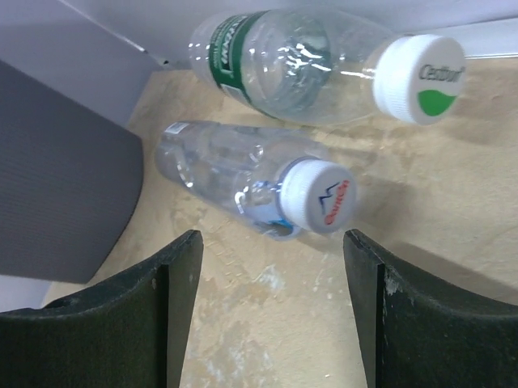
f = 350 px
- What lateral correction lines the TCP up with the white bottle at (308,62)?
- Right by 1.7 cm.
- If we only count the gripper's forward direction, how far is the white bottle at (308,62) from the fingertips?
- 7.5 cm.
